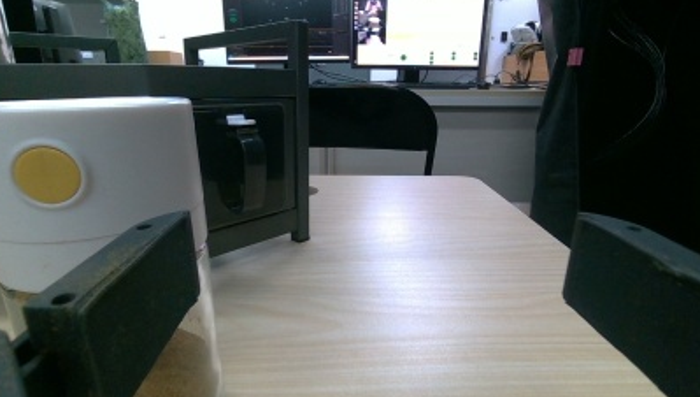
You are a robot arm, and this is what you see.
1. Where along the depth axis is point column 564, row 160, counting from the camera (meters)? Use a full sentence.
The depth of point column 564, row 160 is 1.283 m.
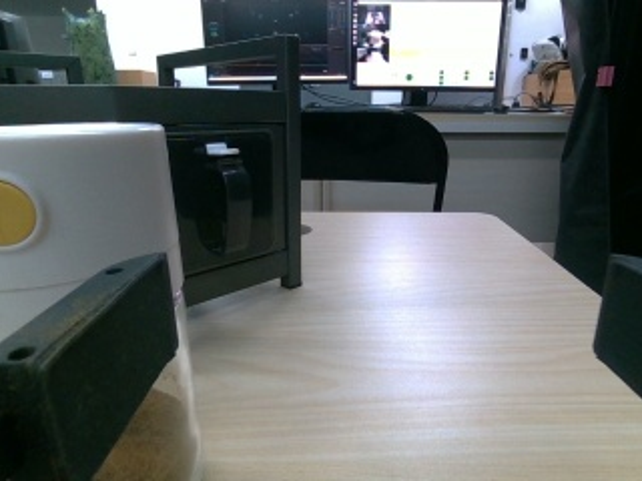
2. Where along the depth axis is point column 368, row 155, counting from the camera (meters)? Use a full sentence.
The depth of point column 368, row 155 is 1.054 m.
